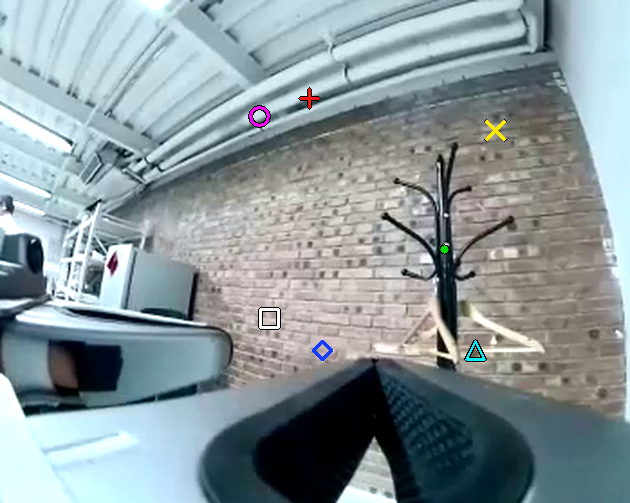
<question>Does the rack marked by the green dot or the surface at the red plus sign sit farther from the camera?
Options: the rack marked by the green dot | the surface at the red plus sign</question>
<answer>the surface at the red plus sign</answer>
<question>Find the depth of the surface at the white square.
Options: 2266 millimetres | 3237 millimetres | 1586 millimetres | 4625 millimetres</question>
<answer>1586 millimetres</answer>
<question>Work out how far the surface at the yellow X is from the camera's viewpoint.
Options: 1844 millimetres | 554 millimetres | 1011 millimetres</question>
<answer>1011 millimetres</answer>
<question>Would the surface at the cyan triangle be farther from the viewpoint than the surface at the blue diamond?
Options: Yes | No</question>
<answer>No</answer>
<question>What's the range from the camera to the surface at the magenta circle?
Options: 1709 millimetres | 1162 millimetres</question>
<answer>1709 millimetres</answer>
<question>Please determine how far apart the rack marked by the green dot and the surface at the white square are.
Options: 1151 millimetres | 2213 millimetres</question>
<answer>1151 millimetres</answer>
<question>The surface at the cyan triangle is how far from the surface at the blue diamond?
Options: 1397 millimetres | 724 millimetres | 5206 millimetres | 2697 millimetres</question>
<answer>724 millimetres</answer>
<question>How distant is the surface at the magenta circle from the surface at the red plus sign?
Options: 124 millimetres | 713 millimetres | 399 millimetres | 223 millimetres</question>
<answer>399 millimetres</answer>
